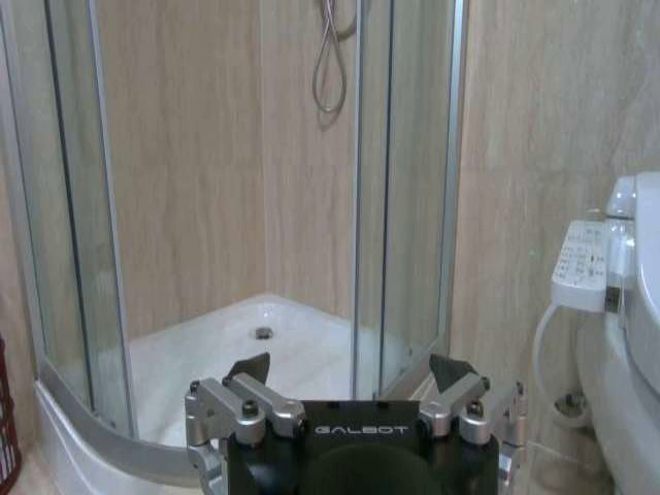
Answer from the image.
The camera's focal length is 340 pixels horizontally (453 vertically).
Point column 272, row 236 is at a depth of 1.31 meters.
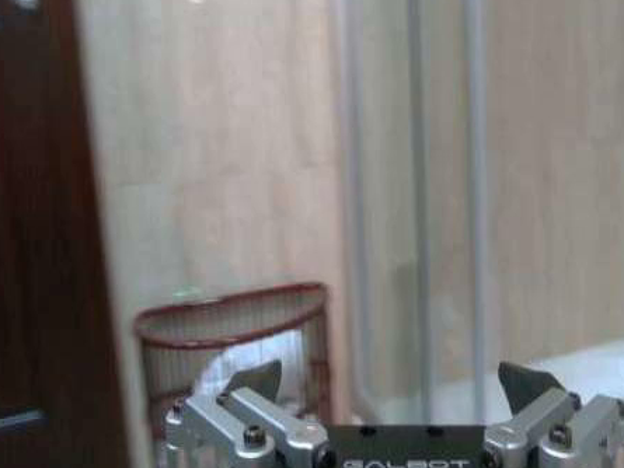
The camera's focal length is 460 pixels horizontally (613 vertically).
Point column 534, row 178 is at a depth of 1.08 meters.
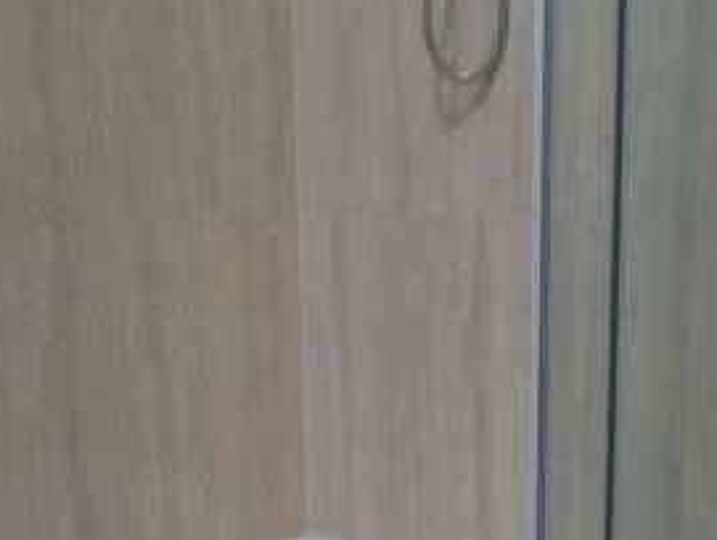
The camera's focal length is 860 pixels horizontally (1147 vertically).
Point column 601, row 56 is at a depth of 0.64 meters.
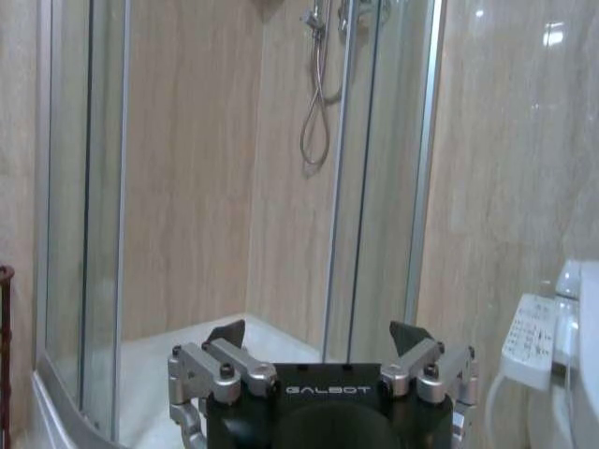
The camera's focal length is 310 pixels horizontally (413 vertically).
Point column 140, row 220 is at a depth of 1.03 meters.
